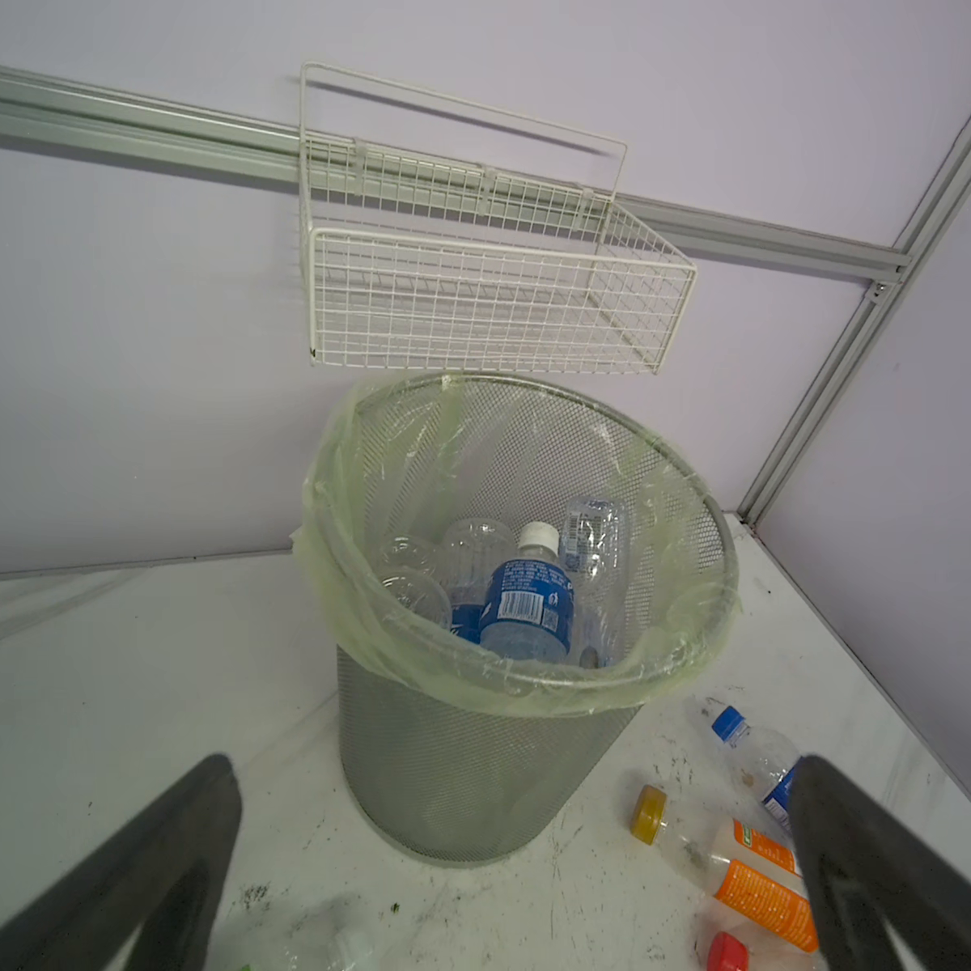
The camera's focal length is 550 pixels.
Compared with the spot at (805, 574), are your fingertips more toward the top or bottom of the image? bottom
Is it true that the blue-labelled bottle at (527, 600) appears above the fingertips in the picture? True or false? true
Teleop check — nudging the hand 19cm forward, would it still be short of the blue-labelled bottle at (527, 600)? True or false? true
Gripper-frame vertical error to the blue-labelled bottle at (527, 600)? down 14.8cm
